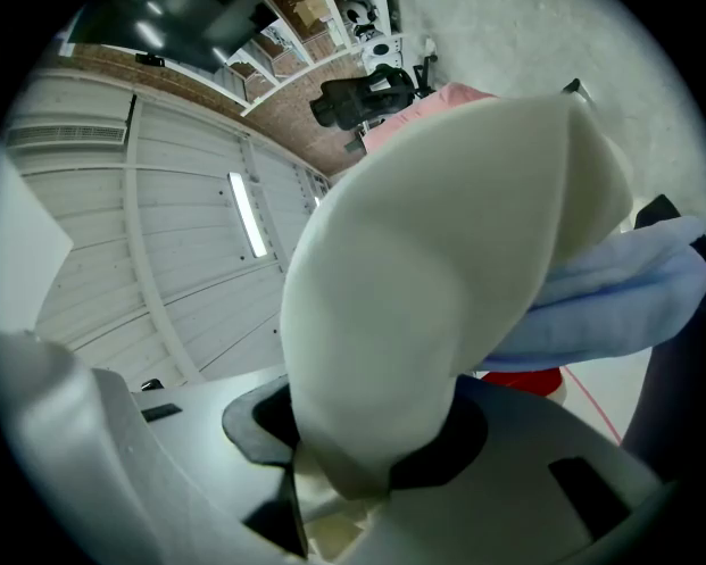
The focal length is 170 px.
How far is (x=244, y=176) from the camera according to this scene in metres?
2.227

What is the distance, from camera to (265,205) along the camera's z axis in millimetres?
2609

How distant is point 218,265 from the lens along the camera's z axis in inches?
71.25

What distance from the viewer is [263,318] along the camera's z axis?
2276 millimetres

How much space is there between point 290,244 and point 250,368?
237.3cm

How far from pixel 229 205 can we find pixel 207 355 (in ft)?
6.576

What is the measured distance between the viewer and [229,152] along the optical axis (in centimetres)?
208.4

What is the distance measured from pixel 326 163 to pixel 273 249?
345.5 centimetres

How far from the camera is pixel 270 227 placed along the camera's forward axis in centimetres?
271.1

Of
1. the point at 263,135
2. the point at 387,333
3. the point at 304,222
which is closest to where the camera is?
the point at 387,333

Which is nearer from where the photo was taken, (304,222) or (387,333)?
(387,333)

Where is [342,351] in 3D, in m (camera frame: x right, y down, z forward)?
(-0.003, 0.022, 0.053)

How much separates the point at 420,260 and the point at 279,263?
3.127 metres

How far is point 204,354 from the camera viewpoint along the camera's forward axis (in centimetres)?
138.6

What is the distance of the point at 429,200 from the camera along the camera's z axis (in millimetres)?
47

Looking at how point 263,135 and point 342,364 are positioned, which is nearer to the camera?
point 342,364

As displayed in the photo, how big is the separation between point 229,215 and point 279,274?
122.1 cm

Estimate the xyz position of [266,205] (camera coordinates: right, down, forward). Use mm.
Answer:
(-1475, -1310, 2609)

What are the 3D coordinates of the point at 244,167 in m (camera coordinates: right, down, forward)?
(-1.931, -2.031, 2.430)

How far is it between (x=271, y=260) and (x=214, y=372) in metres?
1.839

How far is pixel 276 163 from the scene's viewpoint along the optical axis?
3.343 m

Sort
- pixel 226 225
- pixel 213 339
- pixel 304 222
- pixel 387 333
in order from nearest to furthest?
pixel 387 333 → pixel 213 339 → pixel 226 225 → pixel 304 222

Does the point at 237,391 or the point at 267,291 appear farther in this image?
the point at 267,291
